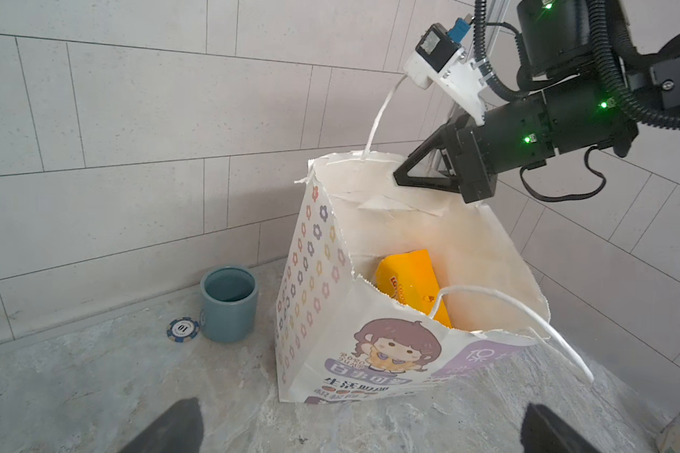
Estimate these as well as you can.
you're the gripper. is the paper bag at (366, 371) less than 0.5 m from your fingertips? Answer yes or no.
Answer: yes
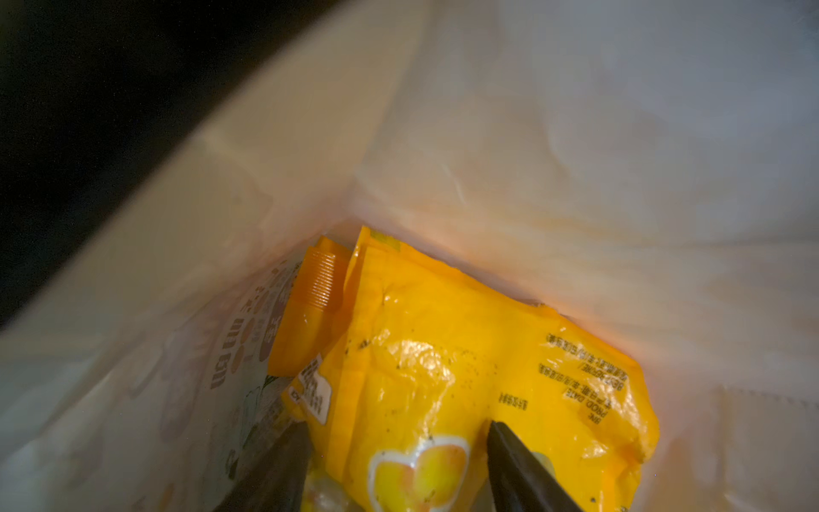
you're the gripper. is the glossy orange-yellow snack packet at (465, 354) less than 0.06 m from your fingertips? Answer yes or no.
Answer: yes
